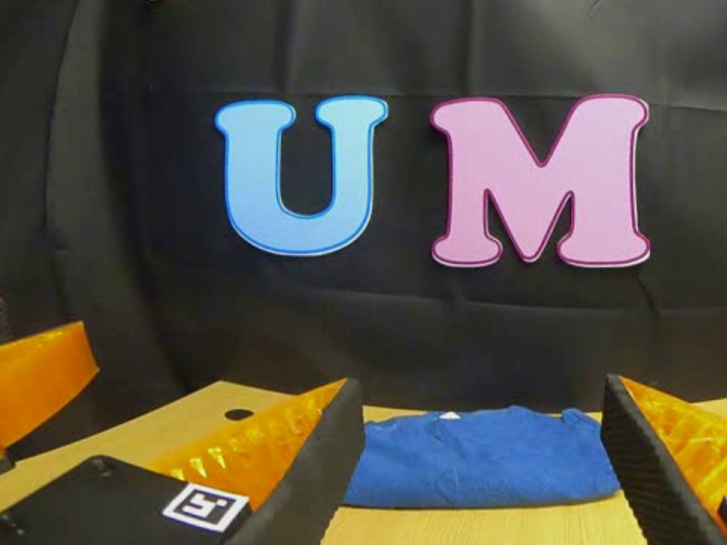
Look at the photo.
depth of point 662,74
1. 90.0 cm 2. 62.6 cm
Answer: 2
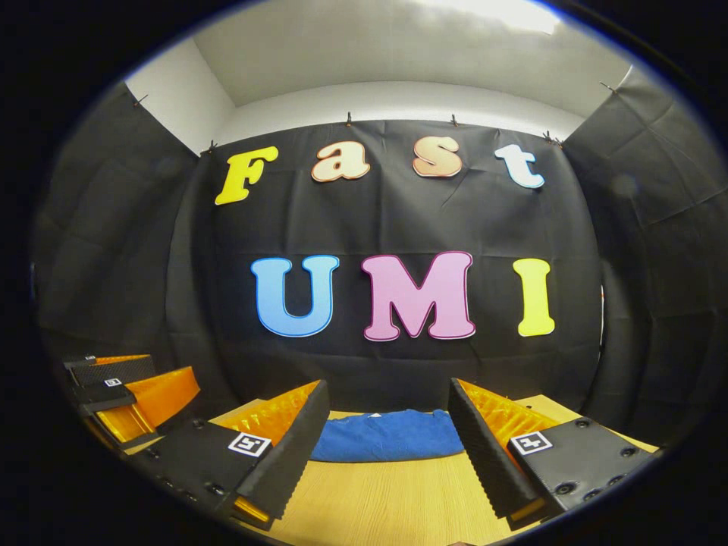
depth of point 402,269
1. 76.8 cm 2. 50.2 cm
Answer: 1
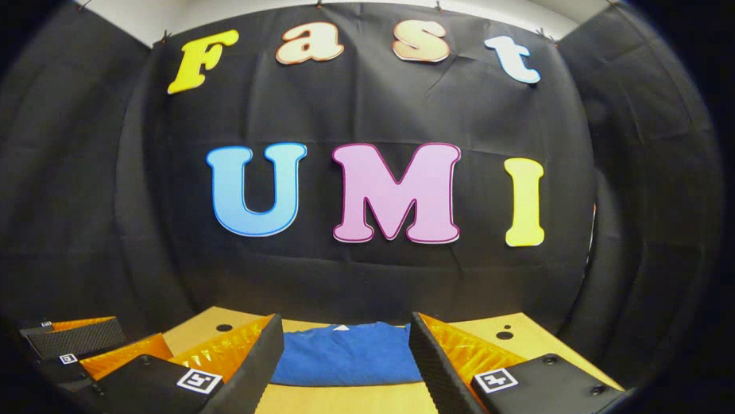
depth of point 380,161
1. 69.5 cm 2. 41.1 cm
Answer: 1
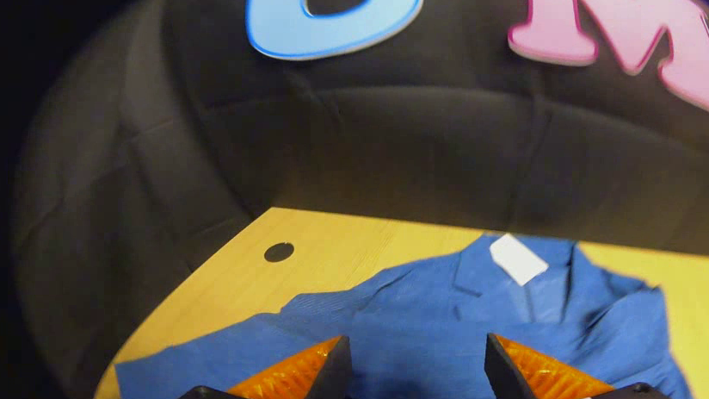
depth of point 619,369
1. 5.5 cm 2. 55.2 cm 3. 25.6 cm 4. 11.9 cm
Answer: 4
